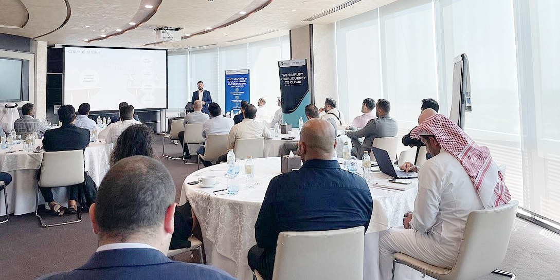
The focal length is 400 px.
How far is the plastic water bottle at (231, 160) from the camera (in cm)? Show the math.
Endpoints: (230, 148), (230, 174)
Real size ~ 21.3 cm
Apparent size = 174 - 148 = 26 px
Depth = focal length * real size / apparent size = 400 * 21.3 / 26 = 327.7 cm
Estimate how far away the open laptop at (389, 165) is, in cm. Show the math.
Endpoints: (372, 147), (414, 178)
Real size ~ 43.6 cm
Apparent size = sqrt((414 - 372)**2 + (178 - 147)**2) = 52 px
Depth = focal length * real size / apparent size = 400 * 43.6 / 52 = 335.4 cm
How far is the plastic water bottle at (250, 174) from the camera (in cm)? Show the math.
Endpoints: (249, 155), (249, 188)
Real size ~ 24.8 cm
Apparent size = 188 - 155 = 33 px
Depth = focal length * real size / apparent size = 400 * 24.8 / 33 = 300.6 cm
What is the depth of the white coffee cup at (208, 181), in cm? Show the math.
Endpoints: (199, 180), (216, 180)
Real size ~ 12.9 cm
Apparent size = 216 - 199 = 17 px
Depth = focal length * real size / apparent size = 400 * 12.9 / 17 = 303.5 cm
